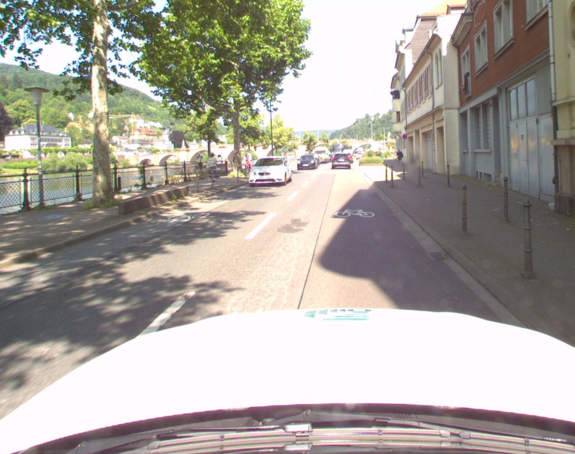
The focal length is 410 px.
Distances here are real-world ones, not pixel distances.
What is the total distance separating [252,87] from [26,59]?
45.3 ft

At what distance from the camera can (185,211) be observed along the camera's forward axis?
40.1ft

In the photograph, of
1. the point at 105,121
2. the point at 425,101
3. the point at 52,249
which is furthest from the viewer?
the point at 425,101

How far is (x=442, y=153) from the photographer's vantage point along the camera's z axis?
23.9 metres

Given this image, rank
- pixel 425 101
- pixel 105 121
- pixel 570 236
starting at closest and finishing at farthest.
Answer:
pixel 570 236 → pixel 105 121 → pixel 425 101

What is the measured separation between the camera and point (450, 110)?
20798 millimetres

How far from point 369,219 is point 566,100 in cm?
469

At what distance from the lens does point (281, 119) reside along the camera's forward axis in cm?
6226

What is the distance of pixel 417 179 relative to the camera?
61.8 ft

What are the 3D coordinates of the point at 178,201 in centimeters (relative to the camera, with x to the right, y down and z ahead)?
(-340, -86, 1375)

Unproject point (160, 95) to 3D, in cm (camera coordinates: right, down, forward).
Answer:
(-926, -965, 3033)

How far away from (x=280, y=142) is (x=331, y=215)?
53.9m

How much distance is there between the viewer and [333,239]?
24.0 ft

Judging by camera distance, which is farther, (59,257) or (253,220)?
(253,220)

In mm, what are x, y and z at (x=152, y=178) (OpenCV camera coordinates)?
(-6779, -2559, 21757)

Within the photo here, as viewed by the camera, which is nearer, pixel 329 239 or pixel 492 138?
pixel 329 239

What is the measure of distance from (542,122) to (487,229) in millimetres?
4698

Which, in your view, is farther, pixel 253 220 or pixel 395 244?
pixel 253 220

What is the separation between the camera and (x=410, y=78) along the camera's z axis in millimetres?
33476

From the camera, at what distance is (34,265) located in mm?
6867

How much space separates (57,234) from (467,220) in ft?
27.1

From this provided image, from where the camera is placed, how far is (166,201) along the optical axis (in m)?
13.6

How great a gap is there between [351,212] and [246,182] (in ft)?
41.2
